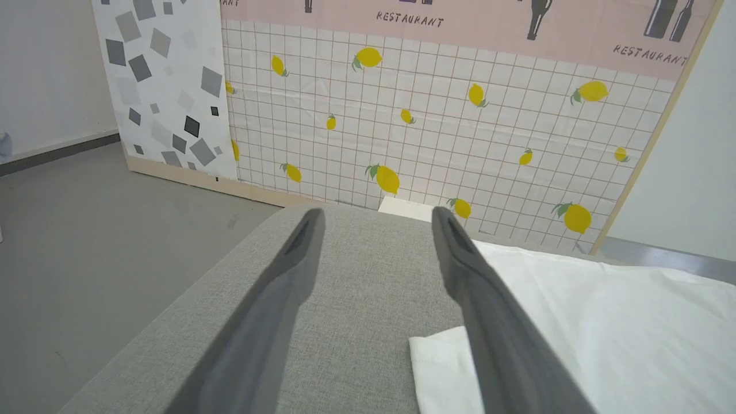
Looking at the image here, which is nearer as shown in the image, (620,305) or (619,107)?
(620,305)

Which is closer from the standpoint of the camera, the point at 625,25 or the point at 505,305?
the point at 505,305

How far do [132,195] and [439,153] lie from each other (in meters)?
1.20

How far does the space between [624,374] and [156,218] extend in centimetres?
125.4

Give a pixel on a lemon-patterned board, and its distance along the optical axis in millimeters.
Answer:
(431, 115), 835 millimeters

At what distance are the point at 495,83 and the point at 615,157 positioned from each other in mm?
395

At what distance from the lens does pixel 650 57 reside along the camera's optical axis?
65.2cm

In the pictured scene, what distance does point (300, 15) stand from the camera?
31.48 inches

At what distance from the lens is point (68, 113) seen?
4.288ft

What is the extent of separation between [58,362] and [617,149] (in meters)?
1.41

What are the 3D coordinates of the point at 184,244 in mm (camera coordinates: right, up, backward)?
(-586, -156, -901)

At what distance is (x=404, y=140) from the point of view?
2.910 ft

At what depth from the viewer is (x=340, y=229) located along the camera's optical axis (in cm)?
40.9

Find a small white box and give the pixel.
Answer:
(405, 209)

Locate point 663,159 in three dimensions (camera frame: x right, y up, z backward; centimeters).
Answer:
(96.3, 11.8, -87.0)

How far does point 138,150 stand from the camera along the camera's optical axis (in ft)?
3.94

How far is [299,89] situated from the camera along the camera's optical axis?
89.7 cm

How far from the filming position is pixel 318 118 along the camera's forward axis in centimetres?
92.5
